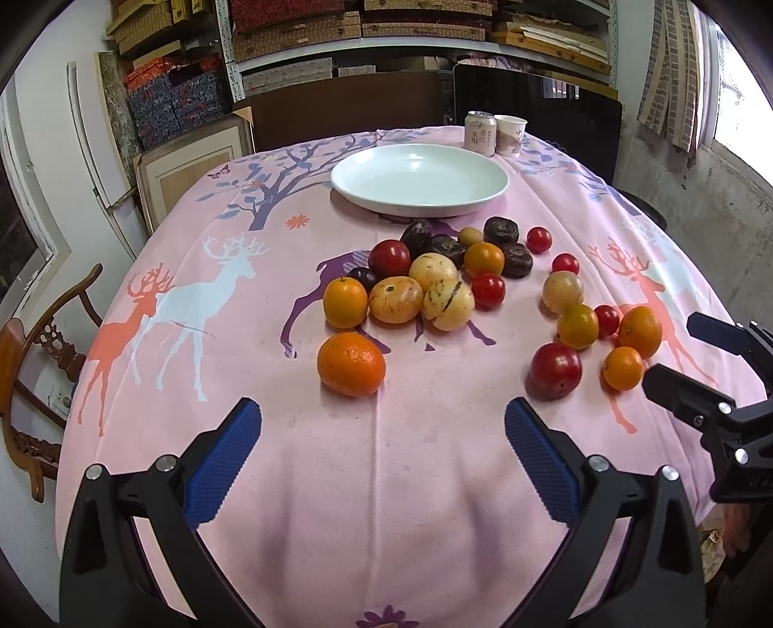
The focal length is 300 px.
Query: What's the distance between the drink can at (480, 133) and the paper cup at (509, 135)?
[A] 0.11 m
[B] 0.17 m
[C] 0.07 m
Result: C
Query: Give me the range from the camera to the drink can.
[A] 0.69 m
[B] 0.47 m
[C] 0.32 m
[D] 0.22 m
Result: B
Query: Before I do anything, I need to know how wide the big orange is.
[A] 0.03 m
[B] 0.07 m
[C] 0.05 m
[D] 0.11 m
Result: C
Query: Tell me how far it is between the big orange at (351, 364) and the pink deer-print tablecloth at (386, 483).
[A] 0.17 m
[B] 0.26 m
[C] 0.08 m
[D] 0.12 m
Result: C
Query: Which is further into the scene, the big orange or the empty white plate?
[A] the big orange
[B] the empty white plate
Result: B
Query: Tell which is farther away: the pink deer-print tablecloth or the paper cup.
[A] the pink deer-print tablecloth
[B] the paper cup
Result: B
